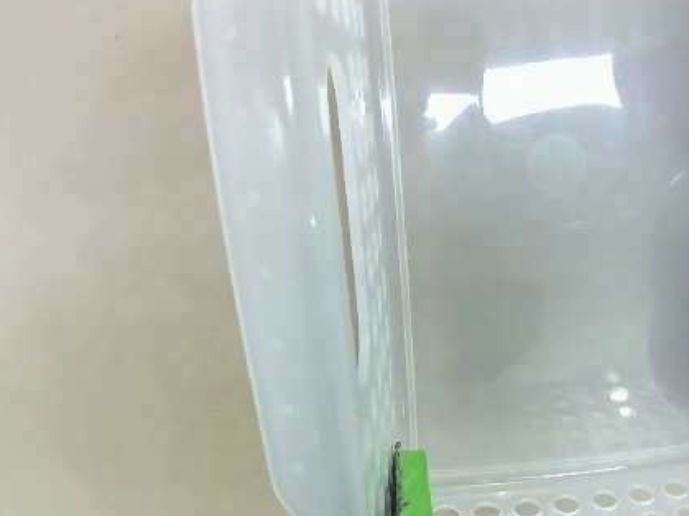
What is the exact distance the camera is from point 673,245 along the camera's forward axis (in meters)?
0.159

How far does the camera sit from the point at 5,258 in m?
0.185

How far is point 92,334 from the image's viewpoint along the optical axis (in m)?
0.189

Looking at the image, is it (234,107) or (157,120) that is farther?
(157,120)

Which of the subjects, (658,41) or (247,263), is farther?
(658,41)

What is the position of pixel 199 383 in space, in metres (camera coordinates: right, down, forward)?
(-0.048, 0.041, 0.189)

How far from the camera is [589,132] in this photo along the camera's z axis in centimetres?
15.0

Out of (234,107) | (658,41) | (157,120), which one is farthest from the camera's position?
(157,120)

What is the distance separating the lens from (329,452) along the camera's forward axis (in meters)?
0.083

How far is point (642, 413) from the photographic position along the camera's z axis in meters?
0.181

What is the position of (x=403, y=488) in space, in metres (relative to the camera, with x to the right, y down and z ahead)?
(0.013, 0.050, 0.123)

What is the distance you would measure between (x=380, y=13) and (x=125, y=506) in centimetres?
20.1

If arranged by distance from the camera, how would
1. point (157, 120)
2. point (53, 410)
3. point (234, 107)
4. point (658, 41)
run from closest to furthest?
point (234, 107) < point (658, 41) < point (157, 120) < point (53, 410)

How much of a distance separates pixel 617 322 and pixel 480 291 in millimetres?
45

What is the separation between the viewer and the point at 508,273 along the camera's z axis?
16.6 centimetres

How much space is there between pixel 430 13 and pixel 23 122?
127 millimetres

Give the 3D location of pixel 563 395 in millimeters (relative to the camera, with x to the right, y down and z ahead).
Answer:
(71, 44, 182)

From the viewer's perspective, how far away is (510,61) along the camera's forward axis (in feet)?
0.483

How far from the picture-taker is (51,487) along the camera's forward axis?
218 mm

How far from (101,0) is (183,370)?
11.9 cm

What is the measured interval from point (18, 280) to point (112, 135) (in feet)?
0.216

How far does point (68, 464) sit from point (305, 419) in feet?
0.586

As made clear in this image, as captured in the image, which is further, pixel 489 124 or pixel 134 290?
pixel 134 290
